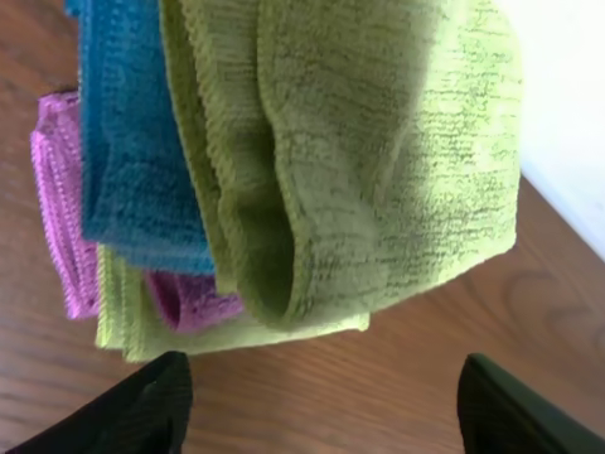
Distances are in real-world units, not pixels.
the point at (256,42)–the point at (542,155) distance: 380 mm
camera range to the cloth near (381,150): 127 mm
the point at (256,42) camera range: 104 mm
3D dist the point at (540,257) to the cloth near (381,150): 376 mm
